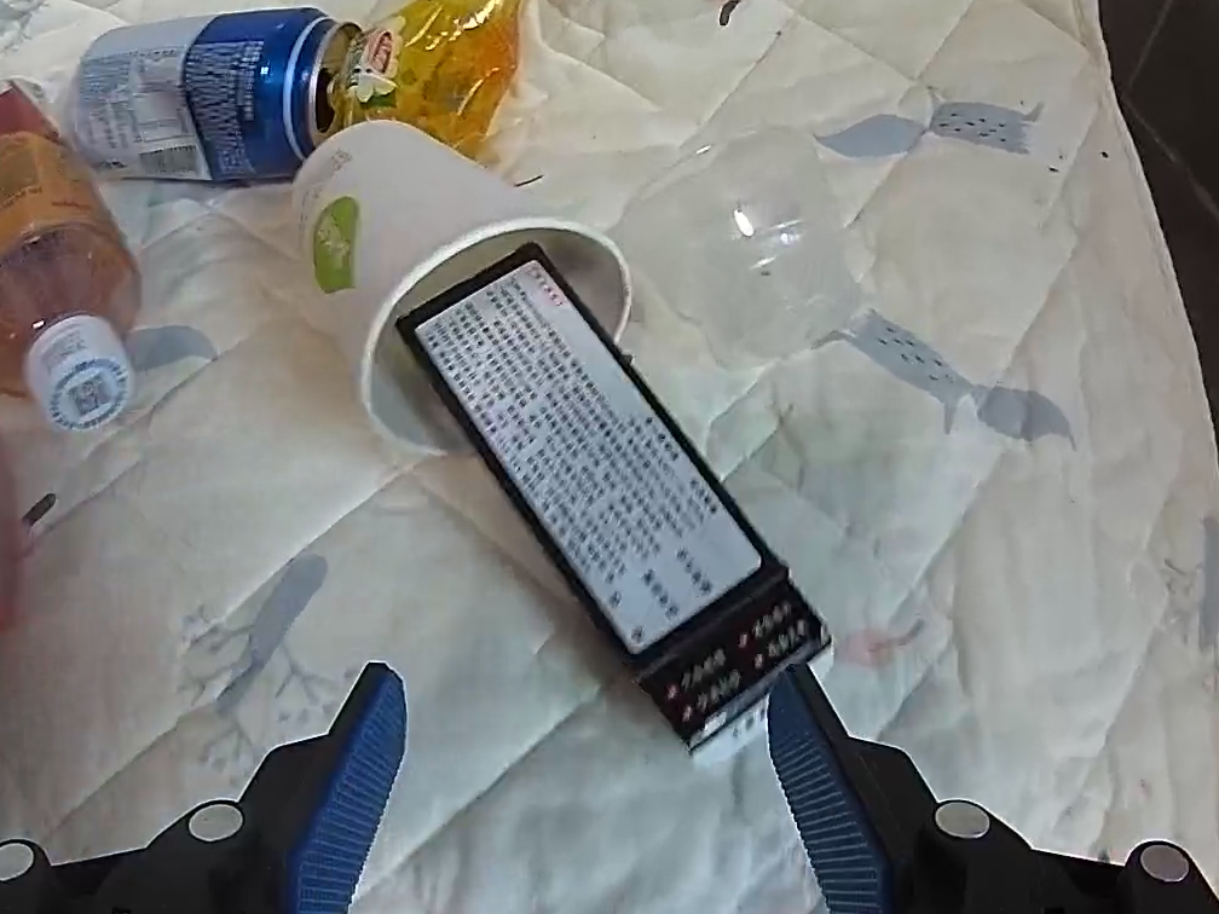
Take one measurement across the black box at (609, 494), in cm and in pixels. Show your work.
Physical span ≈ 4.2 cm
Endpoints: (540, 544), (687, 439)
Span in the image = √((687 − 540)² + (544 − 439)²) = 181 px
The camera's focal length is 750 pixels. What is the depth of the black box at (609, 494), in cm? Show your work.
Depth = focal length × physical span / span in the image = 750 × 4.2 / 181 = 17.4 cm
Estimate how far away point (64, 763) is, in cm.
15.1
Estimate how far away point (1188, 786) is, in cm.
15.3
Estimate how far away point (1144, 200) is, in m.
0.21
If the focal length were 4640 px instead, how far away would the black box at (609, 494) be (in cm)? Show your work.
Depth = focal length × physical span / span in the image = 4640 × 4.2 / 181 = 107.7 cm
